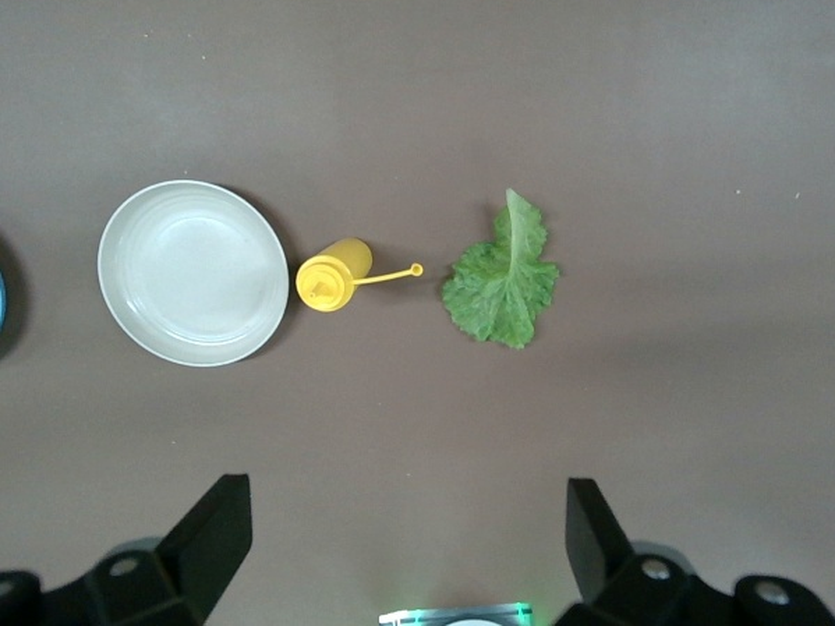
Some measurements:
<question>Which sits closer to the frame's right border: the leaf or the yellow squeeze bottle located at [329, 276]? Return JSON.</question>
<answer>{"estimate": "the leaf"}</answer>
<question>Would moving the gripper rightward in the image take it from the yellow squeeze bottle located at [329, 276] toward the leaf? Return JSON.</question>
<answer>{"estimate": "yes"}</answer>
